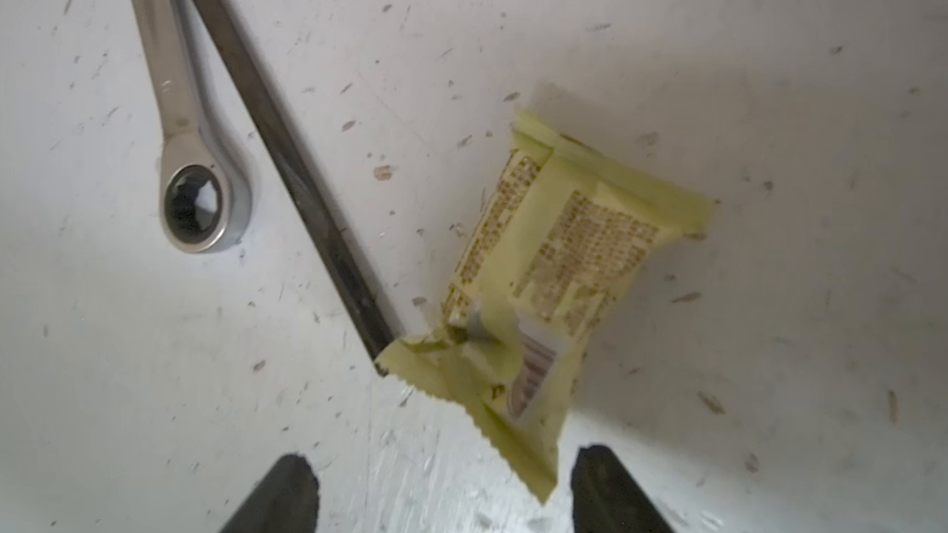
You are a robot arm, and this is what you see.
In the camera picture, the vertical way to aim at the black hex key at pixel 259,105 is up.
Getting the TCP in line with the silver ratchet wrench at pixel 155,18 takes 10.7 cm left and 6.9 cm up.
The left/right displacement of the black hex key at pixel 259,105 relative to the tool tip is 6.1 cm left.
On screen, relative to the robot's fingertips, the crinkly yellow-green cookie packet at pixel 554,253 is higher.
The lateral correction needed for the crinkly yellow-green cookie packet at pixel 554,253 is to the right.
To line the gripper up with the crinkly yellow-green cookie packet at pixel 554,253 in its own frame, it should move 2.9 cm right and 2.6 cm up.
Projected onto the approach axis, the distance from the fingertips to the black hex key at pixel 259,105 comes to 9.9 cm.
